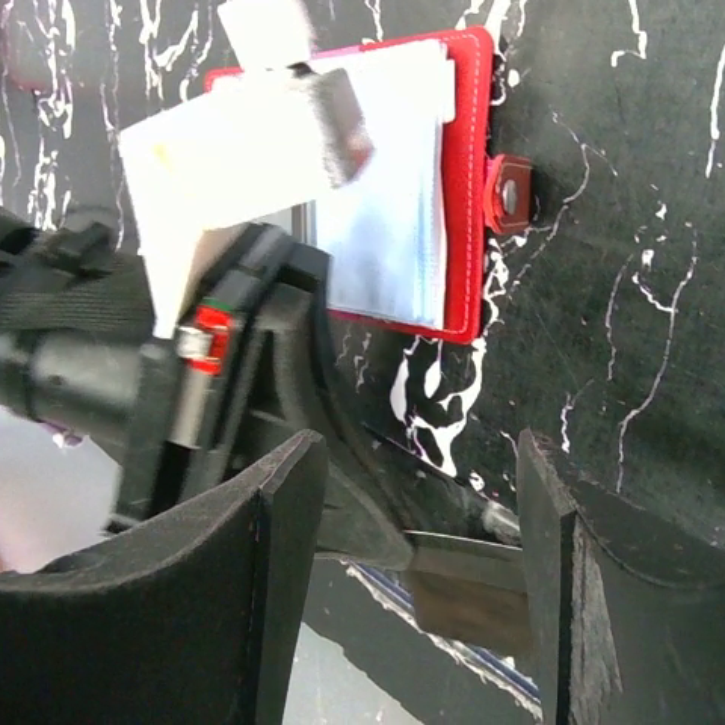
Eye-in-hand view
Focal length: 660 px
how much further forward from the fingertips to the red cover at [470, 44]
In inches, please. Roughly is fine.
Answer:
5 inches.
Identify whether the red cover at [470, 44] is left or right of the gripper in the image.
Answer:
Right.
